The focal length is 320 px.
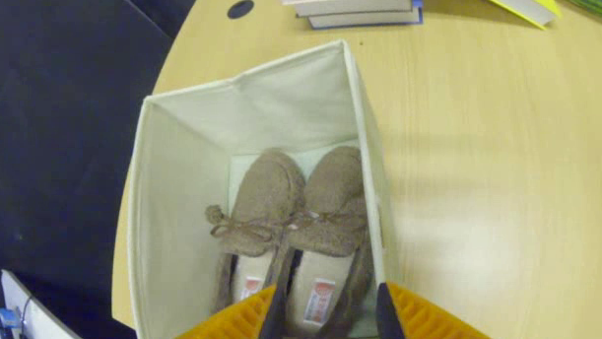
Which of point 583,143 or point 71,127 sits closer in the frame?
point 583,143

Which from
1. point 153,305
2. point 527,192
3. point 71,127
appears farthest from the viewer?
point 71,127

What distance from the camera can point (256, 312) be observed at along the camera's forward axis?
12.3cm

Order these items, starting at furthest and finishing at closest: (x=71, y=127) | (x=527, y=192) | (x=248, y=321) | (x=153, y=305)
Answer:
(x=71, y=127) > (x=527, y=192) > (x=153, y=305) > (x=248, y=321)

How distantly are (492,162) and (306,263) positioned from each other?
22.4 cm

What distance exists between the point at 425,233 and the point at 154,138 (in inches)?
10.94

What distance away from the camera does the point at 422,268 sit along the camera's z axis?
0.963 ft

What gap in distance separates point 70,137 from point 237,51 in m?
0.574

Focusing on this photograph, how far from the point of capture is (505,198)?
0.282m

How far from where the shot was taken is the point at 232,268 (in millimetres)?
313

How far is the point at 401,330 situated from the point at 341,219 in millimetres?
178

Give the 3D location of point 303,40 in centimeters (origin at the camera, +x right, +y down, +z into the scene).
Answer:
(0.1, -21.7, 44.1)

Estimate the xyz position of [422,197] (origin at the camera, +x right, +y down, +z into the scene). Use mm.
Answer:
(125, 34, 318)

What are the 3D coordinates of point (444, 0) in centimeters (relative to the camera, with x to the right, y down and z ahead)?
(20.9, -29.3, 38.7)

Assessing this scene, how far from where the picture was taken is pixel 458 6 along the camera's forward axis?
37.6 centimetres

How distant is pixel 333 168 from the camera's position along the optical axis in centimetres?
29.8

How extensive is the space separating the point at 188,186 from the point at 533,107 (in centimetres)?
38.9

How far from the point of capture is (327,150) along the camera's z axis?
0.350 meters

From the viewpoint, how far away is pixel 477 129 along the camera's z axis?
31.6 centimetres

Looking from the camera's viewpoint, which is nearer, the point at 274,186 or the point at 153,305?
the point at 153,305

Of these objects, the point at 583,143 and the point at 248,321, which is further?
the point at 583,143

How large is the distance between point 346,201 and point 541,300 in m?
0.236

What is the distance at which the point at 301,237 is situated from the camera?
284mm
